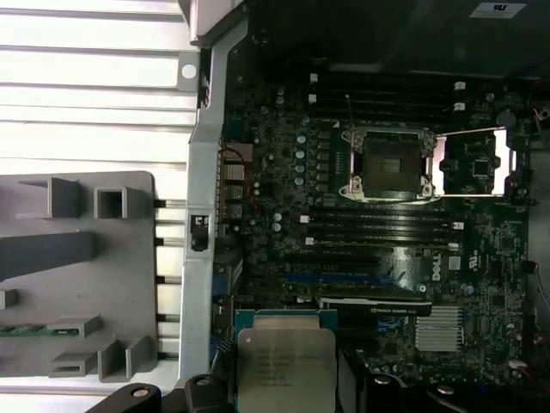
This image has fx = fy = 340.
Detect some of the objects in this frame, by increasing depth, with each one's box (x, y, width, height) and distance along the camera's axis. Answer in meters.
1. silver heat sink: [415, 306, 48, 46]; 0.331 m
2. green computer motherboard: [220, 73, 313, 310]; 0.336 m
3. gray plastic tray: [0, 172, 157, 210]; 0.347 m

